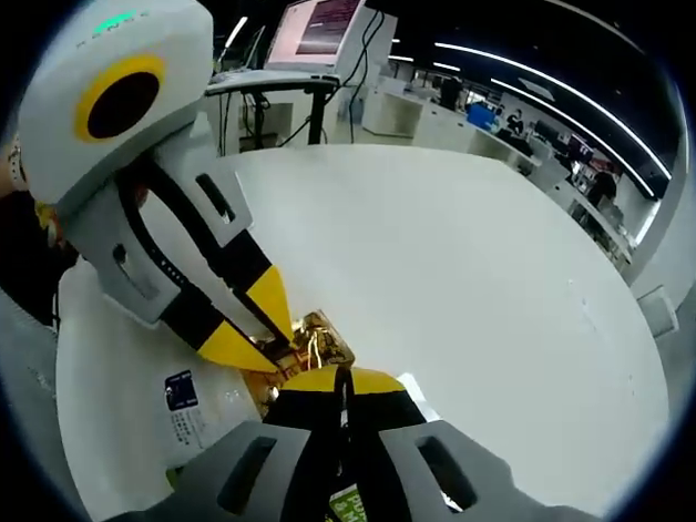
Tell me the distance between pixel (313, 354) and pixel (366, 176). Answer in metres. about 0.264 metres
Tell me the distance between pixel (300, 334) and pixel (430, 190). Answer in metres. about 0.295 metres
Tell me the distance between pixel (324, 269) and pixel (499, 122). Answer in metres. about 2.654 metres
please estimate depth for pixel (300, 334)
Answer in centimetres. about 13.9 centimetres
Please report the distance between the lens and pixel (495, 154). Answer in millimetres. about 2060 millimetres
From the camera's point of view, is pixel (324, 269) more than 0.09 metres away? yes
